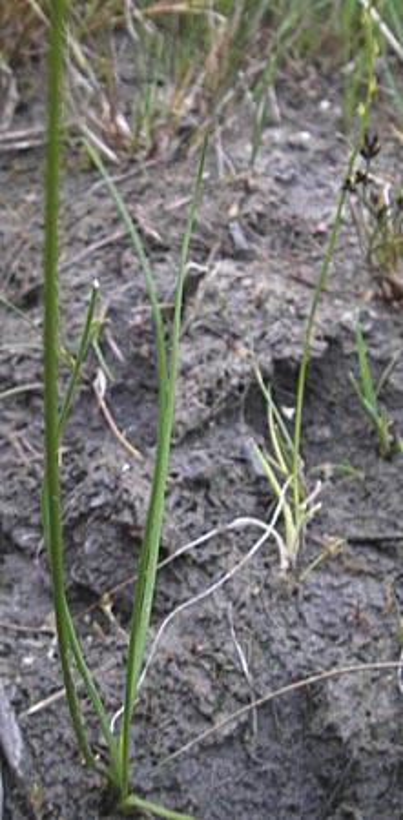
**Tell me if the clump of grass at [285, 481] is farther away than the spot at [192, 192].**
Nope.

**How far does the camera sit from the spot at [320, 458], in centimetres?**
55.7

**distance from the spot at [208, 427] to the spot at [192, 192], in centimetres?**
12.5

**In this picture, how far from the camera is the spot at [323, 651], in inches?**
19.3

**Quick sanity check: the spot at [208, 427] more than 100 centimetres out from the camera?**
Nope.

